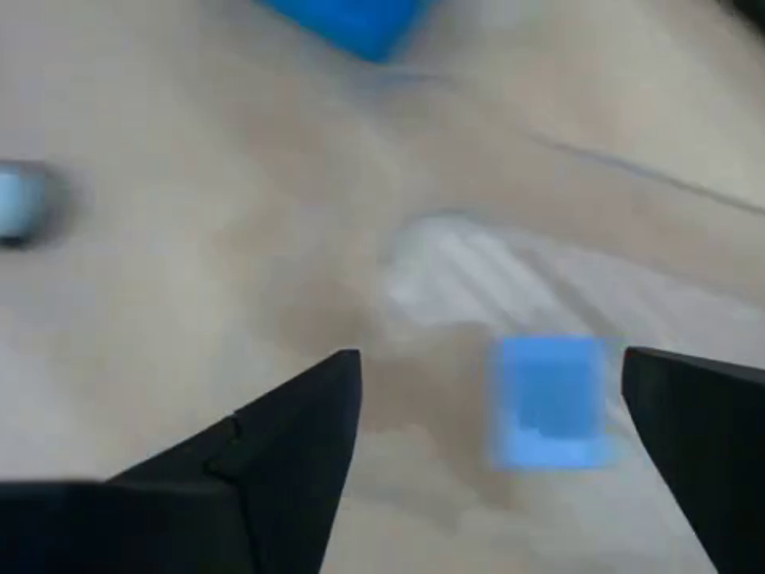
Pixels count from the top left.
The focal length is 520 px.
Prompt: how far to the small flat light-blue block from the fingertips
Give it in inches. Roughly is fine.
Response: 5

